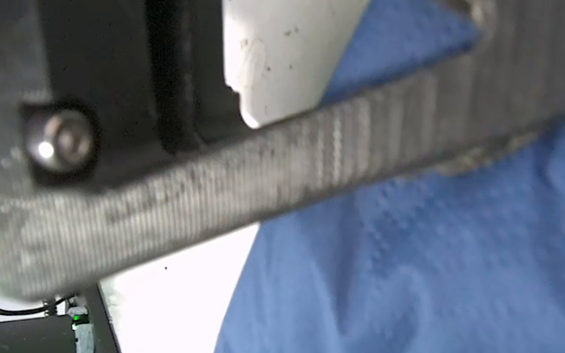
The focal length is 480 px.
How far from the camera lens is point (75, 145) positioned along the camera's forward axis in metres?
0.064

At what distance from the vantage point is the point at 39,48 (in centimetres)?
6.0

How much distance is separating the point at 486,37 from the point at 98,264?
0.168 feet

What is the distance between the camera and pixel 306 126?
55 mm

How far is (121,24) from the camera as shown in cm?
6.8

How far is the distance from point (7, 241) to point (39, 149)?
0.44 inches

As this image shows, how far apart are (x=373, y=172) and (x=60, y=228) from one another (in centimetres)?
3.8

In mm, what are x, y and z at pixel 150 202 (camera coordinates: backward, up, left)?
(-59, -3, 15)

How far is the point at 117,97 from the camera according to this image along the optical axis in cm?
6.8

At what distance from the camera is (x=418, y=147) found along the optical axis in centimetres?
5.3

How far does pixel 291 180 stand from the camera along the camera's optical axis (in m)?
0.057

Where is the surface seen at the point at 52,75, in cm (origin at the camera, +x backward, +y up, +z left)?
(-6.1, 1.1, 2.7)

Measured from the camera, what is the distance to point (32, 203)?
61 millimetres

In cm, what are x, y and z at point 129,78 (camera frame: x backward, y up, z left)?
(-7.0, 1.2, 2.0)

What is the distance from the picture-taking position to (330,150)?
0.181ft
